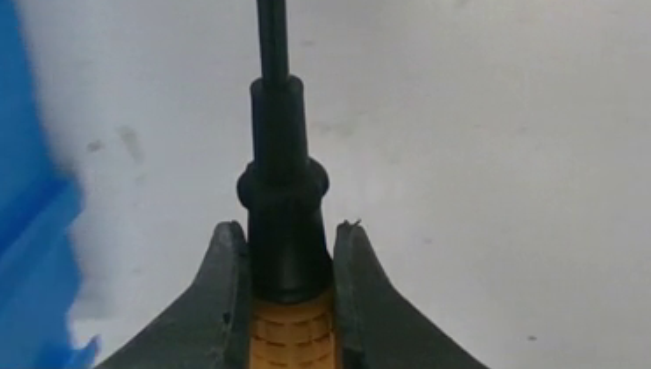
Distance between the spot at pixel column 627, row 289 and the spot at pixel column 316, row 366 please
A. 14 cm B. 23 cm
B
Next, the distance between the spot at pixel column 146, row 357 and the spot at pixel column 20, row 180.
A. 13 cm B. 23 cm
B
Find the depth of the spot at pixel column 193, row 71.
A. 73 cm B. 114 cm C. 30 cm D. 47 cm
C
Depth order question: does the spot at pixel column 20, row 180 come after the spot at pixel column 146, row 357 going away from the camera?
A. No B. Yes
B
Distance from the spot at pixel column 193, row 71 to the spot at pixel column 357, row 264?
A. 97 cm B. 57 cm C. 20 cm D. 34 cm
C
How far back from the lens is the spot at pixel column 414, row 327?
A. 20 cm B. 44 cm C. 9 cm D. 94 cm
C
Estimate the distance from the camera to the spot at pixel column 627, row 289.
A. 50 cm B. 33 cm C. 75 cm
B
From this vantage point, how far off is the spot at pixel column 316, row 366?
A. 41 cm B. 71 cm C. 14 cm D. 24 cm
C
